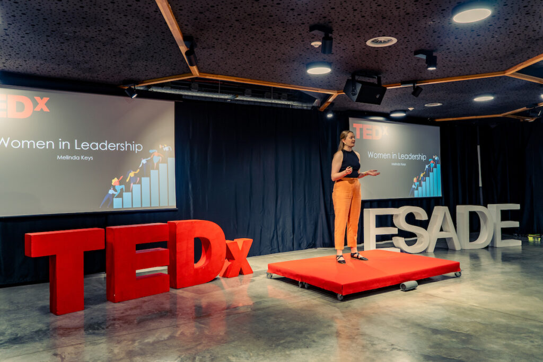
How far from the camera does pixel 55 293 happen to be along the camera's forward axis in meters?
3.29

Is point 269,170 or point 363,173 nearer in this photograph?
point 363,173

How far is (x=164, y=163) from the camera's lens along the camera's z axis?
17.5 feet

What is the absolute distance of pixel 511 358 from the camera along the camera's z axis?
89.4 inches

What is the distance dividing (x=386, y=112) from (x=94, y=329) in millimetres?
6191

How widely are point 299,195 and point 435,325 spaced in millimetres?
3796

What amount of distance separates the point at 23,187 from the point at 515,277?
5785mm

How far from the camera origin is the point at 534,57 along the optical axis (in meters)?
4.21

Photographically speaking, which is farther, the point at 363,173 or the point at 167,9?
the point at 363,173

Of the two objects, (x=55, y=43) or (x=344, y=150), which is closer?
(x=55, y=43)

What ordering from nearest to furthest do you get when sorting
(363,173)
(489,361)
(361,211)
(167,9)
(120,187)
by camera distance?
(489,361) < (167,9) < (363,173) < (120,187) < (361,211)

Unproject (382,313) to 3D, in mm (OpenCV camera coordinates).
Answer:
(914, 1095, 3166)

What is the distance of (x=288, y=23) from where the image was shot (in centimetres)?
324

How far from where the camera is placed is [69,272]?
3414 millimetres

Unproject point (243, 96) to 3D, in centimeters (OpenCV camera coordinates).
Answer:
(-46, -140, 635)

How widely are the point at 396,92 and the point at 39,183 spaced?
4969 millimetres

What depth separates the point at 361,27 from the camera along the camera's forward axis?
337 centimetres

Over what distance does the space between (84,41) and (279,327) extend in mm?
3057

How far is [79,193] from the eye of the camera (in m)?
4.82

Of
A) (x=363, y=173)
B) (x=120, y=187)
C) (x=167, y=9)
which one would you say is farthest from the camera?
(x=120, y=187)

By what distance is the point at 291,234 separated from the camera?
20.9 feet

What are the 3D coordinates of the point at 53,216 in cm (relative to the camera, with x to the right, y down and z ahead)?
(-267, 44, 470)

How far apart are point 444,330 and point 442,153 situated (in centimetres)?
622
